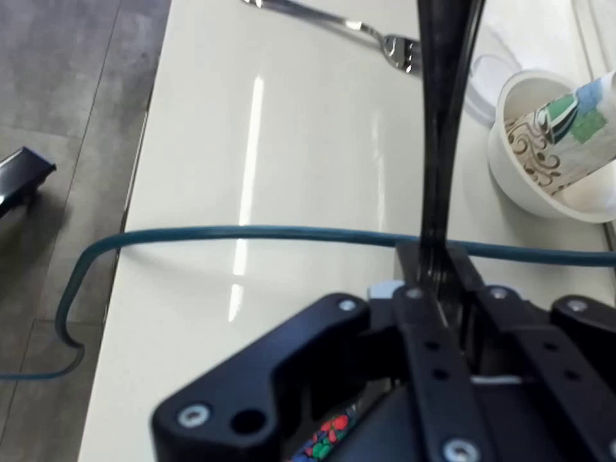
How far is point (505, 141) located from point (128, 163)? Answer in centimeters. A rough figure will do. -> About 111 cm.
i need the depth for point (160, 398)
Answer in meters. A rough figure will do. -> Somewhere near 0.28 m.
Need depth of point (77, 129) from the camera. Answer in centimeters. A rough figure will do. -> Depth: 127 cm.
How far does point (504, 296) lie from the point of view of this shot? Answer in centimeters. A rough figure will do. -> That's 12 cm.
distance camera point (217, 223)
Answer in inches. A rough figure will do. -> That's 13 in.
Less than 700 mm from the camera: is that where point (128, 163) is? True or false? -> False.
